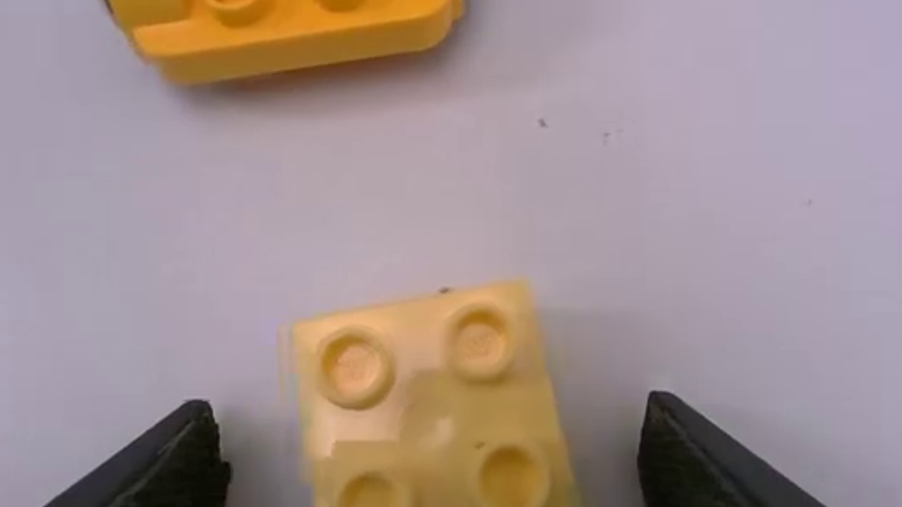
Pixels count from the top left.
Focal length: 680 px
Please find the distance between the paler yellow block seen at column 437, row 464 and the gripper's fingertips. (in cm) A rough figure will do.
2 cm.
